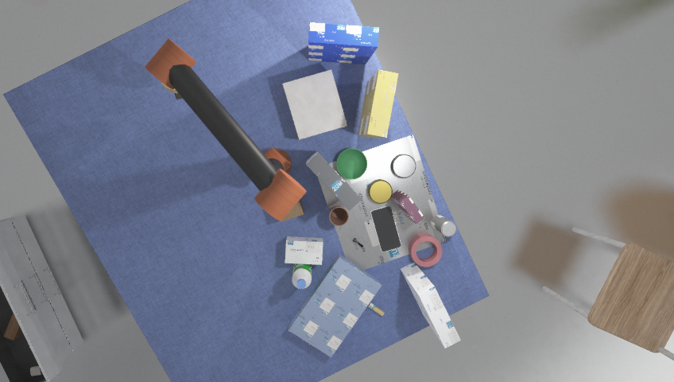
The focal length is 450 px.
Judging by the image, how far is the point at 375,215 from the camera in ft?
5.311

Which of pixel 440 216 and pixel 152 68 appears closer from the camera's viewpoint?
pixel 152 68

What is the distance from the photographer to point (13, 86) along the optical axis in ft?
7.639

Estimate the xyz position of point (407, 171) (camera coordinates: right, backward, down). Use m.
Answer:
(0.247, -1.581, -0.068)

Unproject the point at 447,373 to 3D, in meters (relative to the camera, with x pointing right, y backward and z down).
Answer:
(0.649, -2.638, 1.068)

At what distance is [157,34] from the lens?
1518 millimetres

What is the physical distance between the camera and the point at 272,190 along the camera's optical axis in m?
1.022

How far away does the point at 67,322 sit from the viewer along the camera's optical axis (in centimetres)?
241.3

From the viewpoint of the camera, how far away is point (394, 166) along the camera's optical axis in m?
1.577

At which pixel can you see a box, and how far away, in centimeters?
(333, 181), 131.3 centimeters

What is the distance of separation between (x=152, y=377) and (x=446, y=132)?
2142mm

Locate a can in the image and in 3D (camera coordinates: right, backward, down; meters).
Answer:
(403,165), at (0.232, -1.578, -0.088)

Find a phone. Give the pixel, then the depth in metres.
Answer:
(385, 228), 1.626 metres

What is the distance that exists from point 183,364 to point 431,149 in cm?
162.0

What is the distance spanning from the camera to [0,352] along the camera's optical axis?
2032 mm

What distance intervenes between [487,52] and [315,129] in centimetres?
141.8

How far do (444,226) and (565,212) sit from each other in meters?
1.421

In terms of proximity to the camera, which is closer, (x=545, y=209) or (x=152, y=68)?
(x=152, y=68)

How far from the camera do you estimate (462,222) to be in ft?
8.344

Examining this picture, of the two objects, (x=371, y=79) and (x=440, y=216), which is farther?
(x=440, y=216)
